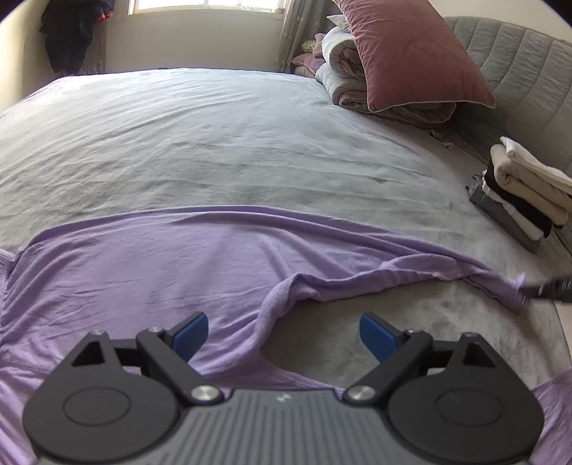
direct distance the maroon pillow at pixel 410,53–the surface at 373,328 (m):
0.80
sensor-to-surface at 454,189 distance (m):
0.46
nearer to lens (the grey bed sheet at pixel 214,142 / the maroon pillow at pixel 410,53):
grey bed sheet
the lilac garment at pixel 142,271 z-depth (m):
0.20
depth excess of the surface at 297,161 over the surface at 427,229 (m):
0.07
